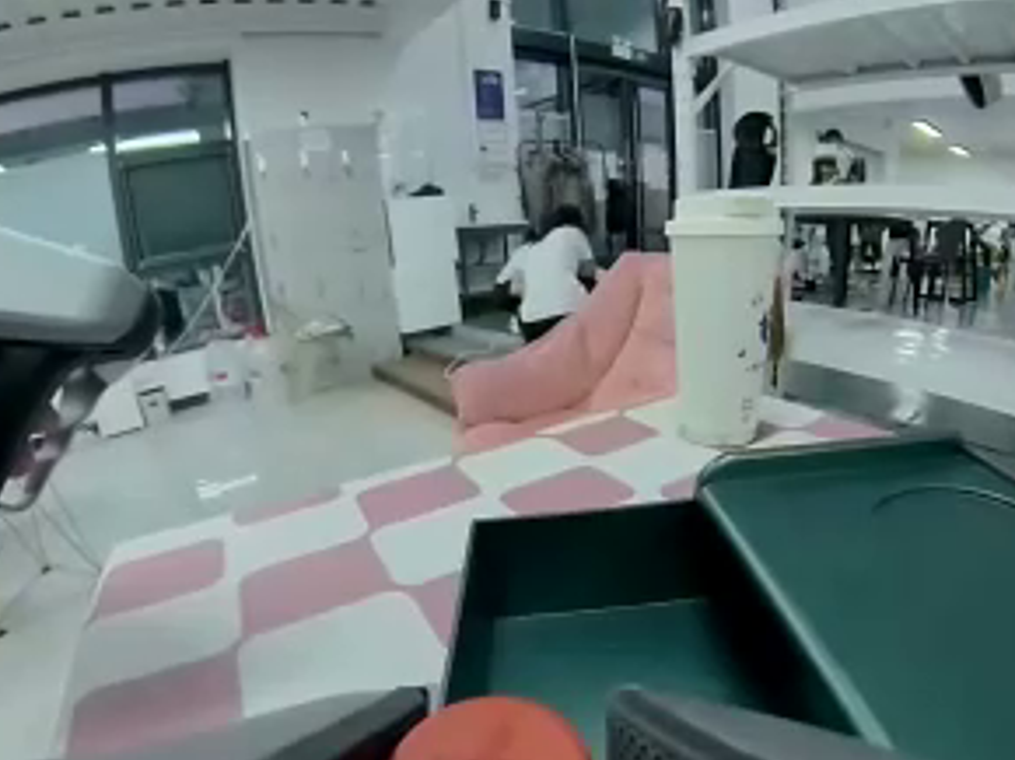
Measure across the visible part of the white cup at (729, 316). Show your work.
Real span ≈ 6.9 cm
Edges: (677, 316), (768, 316)
Span in pixels = 768 − 677 = 91 px
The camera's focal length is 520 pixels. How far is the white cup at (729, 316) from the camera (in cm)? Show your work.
Depth = focal length × real span ÷ span in pixels = 520 × 6.9 ÷ 91 = 39.4 cm
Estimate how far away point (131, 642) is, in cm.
23.6
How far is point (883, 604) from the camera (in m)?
0.136
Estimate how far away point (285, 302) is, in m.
3.487
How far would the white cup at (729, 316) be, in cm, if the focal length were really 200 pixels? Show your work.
Depth = focal length × real span ÷ span in pixels = 200 × 6.9 ÷ 91 = 15.2 cm
